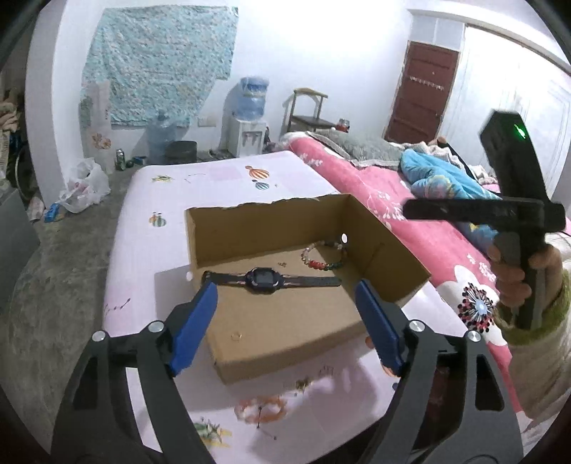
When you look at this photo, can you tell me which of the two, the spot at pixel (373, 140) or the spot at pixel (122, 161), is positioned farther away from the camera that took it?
The spot at pixel (122, 161).

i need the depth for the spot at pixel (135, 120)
1.36 meters.

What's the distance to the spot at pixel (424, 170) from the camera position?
0.72 meters.

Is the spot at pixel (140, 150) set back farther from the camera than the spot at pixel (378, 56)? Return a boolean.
False

